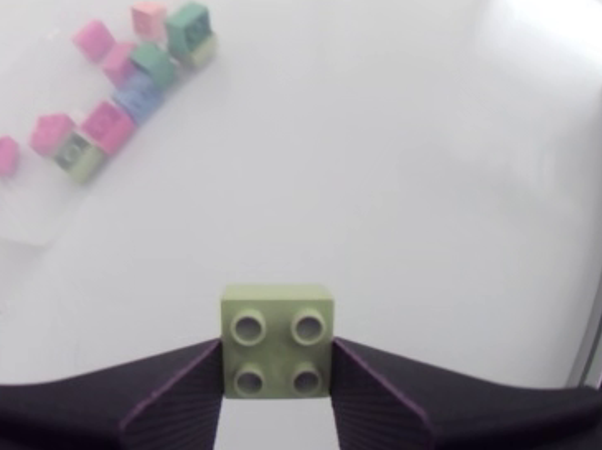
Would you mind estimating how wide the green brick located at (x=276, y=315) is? About 2.8 cm
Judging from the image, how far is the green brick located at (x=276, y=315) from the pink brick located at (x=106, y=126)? About 22.4 cm
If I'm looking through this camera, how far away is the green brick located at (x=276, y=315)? About 9.4 cm
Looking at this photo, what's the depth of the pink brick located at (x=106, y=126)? About 24.6 cm
